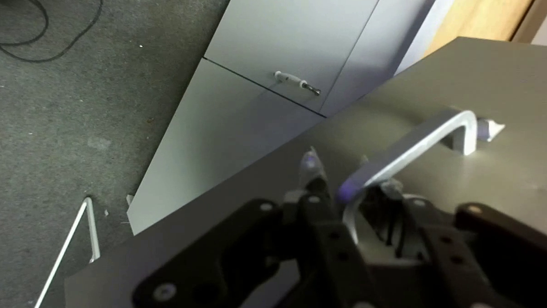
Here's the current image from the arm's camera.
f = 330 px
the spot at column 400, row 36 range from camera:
50.0 cm
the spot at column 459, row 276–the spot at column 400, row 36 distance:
49.0 cm
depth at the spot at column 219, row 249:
9.6 cm
